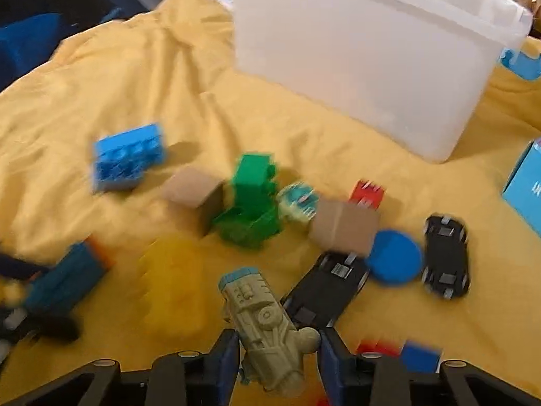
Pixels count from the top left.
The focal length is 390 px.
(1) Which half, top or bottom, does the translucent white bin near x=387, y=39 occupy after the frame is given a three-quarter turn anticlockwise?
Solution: bottom
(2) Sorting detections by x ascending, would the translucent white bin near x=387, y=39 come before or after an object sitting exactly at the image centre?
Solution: after
